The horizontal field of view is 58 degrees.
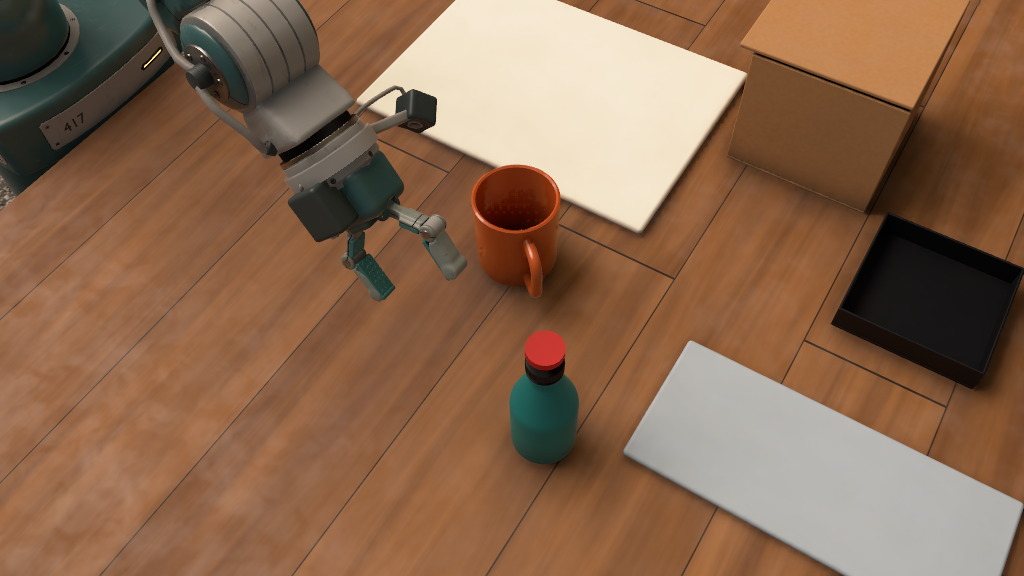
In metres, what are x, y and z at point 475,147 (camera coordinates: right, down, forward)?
(-0.041, -0.159, 1.033)

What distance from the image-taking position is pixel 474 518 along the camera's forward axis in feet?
2.625

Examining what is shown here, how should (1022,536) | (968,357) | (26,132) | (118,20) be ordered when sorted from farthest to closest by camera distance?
(118,20) > (26,132) > (968,357) > (1022,536)

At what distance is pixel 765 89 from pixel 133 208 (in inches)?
27.06

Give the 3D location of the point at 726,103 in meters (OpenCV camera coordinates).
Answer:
(0.250, -0.215, 1.065)

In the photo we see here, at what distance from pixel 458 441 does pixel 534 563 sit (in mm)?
132

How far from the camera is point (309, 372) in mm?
885

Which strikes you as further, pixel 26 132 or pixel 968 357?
pixel 26 132

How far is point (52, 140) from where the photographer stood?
3.450ft

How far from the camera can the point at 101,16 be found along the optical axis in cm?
110.3

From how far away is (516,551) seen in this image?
783 millimetres

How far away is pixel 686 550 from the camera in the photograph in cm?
78.0

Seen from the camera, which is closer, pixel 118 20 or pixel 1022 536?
pixel 1022 536

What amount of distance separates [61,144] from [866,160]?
0.893 meters

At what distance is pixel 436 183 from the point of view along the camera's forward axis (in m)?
1.017

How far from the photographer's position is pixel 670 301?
36.34 inches

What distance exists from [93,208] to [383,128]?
1.668 ft

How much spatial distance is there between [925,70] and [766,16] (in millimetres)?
161

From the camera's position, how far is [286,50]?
58.1 cm

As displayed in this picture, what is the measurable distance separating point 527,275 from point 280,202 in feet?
0.975

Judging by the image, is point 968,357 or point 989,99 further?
point 989,99

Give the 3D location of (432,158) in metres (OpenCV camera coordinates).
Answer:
(-0.090, -0.147, 1.038)

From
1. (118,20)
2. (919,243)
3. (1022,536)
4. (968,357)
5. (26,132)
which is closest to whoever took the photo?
(1022,536)
